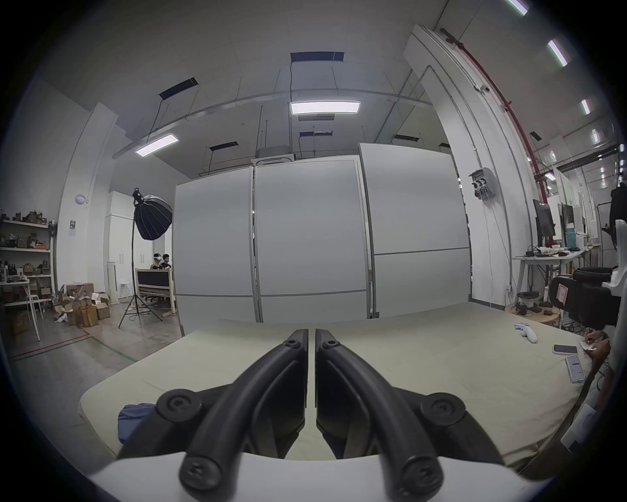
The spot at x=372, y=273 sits 1.57 m from the camera.
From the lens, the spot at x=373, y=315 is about 1.54 m away.
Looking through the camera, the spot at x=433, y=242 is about 1.57 m away.
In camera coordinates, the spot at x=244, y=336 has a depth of 0.95 m.
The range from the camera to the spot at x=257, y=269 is 1.60 m.
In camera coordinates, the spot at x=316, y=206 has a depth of 1.61 m.
